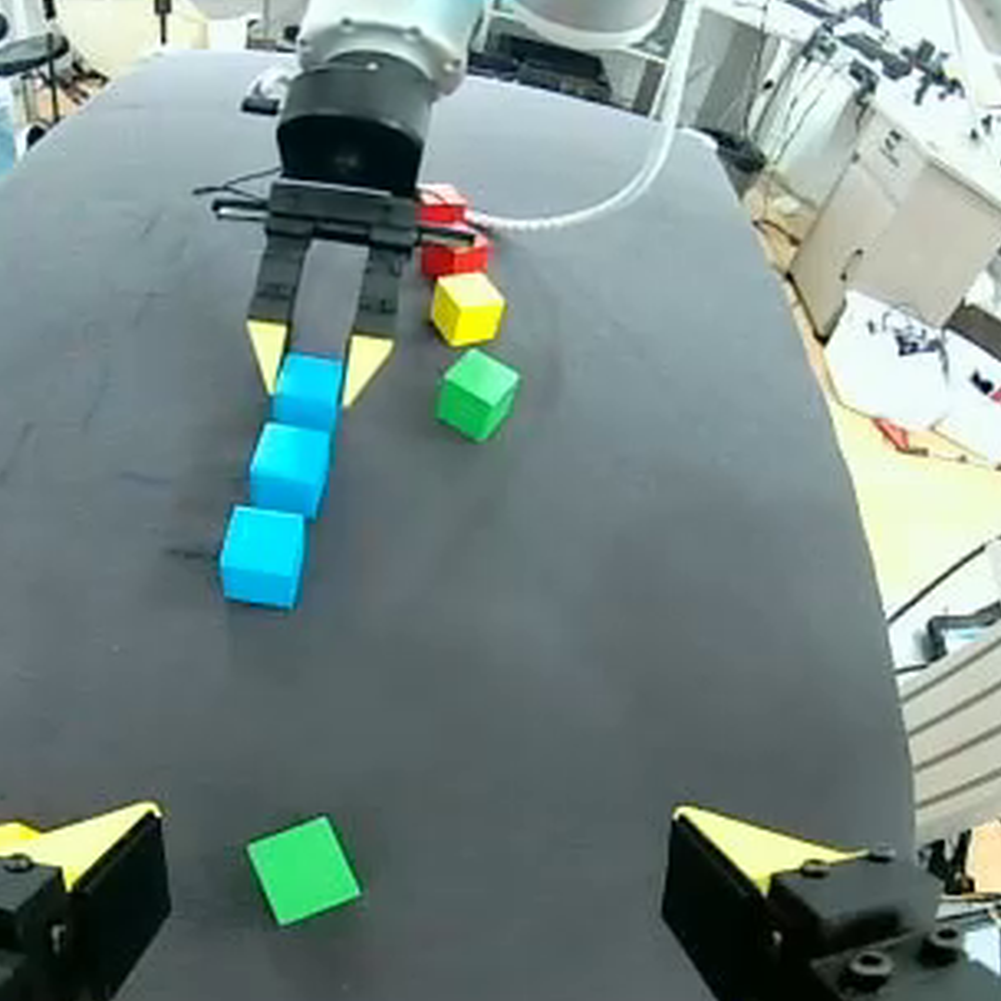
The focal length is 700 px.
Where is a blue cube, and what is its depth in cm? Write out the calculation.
Position in the image: (261, 551)
Opposite edges: (255, 604), (268, 513)
Size in pixels = sqrt((268 - 255)**2 + (604 - 513)**2) = 92 px
True size ~ 3.9 cm
Distance from the camera = focal length * true size / size in pixels = 700 * 3.9 / 92 = 29.7 cm
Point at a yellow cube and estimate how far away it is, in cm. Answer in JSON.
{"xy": [465, 301], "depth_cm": 37.7}
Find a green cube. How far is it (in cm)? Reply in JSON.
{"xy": [304, 870], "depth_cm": 21.9}
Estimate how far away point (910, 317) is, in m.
1.576
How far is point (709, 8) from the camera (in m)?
1.710
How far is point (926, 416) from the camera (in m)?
1.592
